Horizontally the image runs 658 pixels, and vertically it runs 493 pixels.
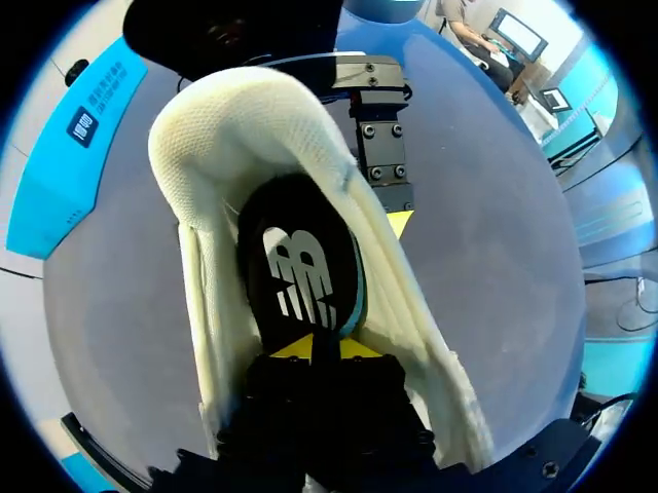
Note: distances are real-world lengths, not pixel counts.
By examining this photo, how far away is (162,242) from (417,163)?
8.85 inches

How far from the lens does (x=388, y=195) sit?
0.093 metres

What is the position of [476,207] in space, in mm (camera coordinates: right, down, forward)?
(130, -38, 154)

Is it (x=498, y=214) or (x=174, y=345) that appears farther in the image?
(x=498, y=214)

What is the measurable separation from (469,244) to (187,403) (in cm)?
26.8

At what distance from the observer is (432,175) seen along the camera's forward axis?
6.25 inches

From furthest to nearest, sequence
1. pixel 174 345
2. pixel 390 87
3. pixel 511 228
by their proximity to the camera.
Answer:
1. pixel 511 228
2. pixel 174 345
3. pixel 390 87

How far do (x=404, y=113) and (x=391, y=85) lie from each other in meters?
0.130

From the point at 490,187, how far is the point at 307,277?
0.192m

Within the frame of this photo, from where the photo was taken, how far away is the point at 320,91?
74mm

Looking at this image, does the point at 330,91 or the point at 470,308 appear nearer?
the point at 330,91

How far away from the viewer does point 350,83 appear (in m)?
0.069

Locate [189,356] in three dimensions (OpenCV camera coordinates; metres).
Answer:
(-0.106, 0.081, 0.129)

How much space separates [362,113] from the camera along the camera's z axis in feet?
0.268

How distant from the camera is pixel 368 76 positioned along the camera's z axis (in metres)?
0.068

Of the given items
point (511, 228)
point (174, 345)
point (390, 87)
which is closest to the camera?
point (390, 87)

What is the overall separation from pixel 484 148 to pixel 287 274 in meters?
0.234

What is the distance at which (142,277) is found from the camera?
0.139 meters

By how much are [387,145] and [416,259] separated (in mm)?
87

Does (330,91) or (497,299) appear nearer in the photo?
(330,91)

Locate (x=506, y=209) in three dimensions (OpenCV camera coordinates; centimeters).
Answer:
(17.5, -4.2, 15.5)

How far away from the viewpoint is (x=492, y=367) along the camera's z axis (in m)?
0.128

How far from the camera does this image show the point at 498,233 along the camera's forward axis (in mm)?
150
